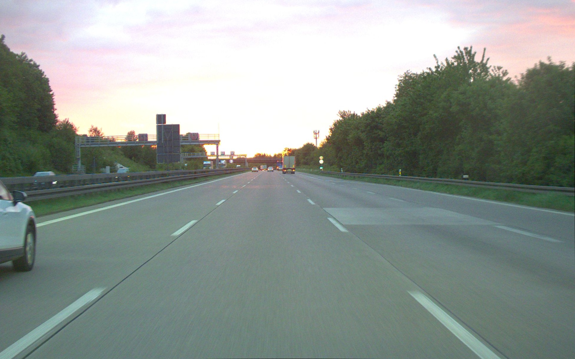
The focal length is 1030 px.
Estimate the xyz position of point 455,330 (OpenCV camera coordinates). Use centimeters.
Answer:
(155, 139, 933)

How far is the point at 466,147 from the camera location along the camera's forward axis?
72937 millimetres

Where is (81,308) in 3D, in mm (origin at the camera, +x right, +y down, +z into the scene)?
(-2099, 1359, 10554)

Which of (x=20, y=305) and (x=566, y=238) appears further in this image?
(x=566, y=238)

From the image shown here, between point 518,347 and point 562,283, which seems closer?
point 518,347

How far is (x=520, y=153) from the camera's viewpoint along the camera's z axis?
63793 mm

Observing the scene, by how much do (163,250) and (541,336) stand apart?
9473mm

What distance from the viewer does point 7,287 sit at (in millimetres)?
12285

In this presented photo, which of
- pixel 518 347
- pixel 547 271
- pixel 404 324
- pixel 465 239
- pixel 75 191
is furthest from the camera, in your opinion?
pixel 75 191

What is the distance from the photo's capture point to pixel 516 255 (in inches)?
676

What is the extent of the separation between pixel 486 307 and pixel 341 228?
1297 cm

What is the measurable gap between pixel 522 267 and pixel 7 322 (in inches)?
322

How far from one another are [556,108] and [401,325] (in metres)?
45.4

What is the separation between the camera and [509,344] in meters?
8.70

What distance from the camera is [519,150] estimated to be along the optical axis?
63989mm

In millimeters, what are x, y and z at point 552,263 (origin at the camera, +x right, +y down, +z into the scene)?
(4091, 1336, 15754)

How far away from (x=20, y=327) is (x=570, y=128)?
4540cm

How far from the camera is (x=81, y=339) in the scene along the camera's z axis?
8778mm

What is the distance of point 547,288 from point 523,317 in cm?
269

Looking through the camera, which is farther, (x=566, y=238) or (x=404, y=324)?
(x=566, y=238)

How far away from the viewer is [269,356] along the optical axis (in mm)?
7959

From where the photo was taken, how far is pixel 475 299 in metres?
11.5

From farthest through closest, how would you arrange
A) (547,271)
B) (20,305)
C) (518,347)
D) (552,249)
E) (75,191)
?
(75,191), (552,249), (547,271), (20,305), (518,347)
